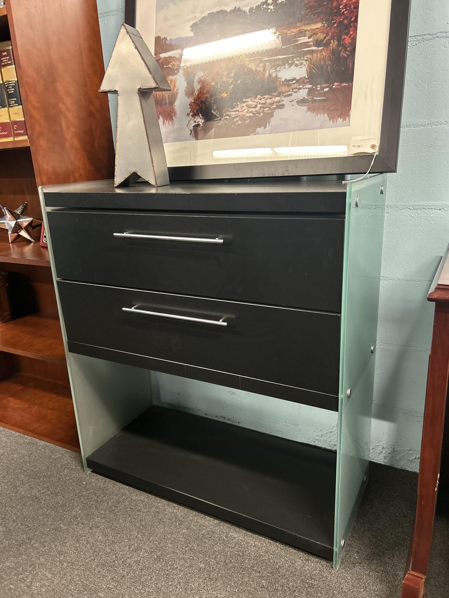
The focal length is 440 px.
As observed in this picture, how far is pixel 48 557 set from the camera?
1.17m

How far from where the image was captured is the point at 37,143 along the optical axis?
1.33 meters

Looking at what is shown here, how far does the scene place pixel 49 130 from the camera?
136cm

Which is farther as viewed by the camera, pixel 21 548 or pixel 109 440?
pixel 109 440

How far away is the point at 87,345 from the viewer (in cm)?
130

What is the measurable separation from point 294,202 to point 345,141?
1.26ft

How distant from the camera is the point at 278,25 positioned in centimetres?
117

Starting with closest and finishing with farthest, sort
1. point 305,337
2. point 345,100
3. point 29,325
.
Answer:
point 305,337, point 345,100, point 29,325

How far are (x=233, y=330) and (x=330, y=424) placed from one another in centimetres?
65

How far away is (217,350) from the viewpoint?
1067 millimetres

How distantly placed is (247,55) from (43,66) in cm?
61

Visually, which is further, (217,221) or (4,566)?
(4,566)

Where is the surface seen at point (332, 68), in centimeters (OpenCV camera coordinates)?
(28, -59, 113)

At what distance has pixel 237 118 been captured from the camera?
1.28 meters

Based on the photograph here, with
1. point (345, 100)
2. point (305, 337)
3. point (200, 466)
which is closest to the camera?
point (305, 337)

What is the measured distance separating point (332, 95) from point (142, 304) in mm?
731

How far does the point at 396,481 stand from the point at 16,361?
1.74 meters

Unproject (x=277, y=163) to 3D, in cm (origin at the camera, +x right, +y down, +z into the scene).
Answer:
(15, -38, 122)

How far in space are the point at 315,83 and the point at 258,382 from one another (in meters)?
0.79

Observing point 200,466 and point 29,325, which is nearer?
point 200,466

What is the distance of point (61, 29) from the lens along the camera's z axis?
1.36m

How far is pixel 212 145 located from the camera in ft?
4.36

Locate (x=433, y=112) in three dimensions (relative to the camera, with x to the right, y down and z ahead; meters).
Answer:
(0.53, -0.47, 1.11)
